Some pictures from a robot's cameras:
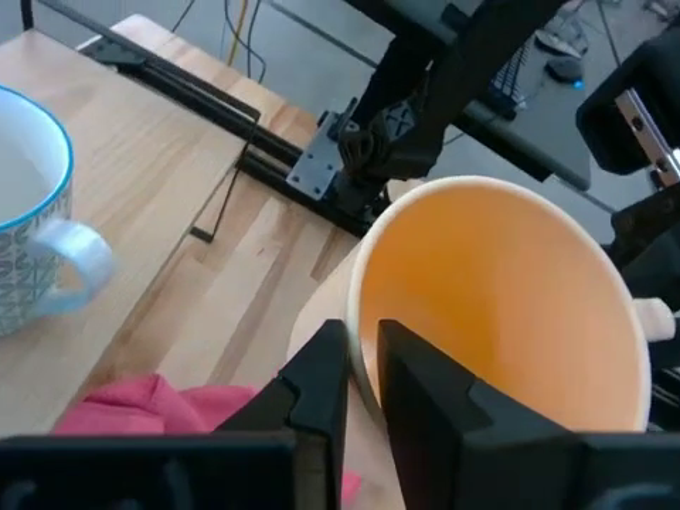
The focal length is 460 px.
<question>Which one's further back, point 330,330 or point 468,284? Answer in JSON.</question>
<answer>{"answer": "point 468,284"}</answer>
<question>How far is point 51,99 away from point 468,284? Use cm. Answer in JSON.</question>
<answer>{"answer_cm": 34}</answer>
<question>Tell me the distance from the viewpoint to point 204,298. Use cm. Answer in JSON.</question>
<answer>{"answer_cm": 46}</answer>
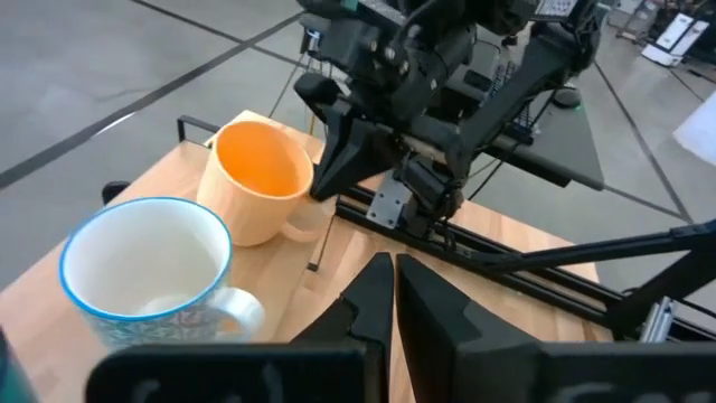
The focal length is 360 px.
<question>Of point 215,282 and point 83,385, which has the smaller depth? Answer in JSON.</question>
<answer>{"answer": "point 215,282"}</answer>
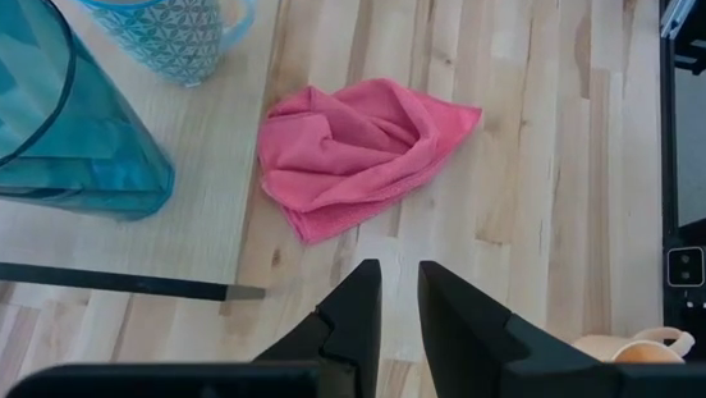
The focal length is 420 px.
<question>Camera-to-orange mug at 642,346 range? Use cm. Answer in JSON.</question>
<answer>{"answer_cm": 37}</answer>
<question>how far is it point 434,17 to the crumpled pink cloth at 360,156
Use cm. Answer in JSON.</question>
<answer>{"answer_cm": 22}</answer>
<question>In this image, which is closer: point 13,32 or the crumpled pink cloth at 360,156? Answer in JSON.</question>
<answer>{"answer": "point 13,32"}</answer>
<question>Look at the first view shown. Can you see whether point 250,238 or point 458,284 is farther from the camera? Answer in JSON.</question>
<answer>{"answer": "point 250,238"}</answer>
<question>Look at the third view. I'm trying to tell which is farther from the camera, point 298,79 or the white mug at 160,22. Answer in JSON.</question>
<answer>{"answer": "point 298,79"}</answer>
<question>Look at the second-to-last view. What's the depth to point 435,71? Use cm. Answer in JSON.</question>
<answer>{"answer_cm": 30}</answer>
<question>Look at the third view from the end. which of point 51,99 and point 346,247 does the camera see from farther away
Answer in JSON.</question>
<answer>{"answer": "point 346,247"}</answer>
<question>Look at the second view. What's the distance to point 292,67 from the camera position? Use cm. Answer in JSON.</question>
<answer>{"answer_cm": 282}</answer>
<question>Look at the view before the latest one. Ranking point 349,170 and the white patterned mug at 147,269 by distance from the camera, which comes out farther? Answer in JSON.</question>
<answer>{"answer": "point 349,170"}</answer>
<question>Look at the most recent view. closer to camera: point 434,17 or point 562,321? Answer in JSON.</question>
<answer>{"answer": "point 562,321"}</answer>
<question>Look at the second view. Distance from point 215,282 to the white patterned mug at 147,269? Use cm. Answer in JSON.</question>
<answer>{"answer_cm": 7}</answer>
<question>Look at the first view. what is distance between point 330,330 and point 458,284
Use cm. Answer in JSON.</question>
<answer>{"answer_cm": 8}</answer>
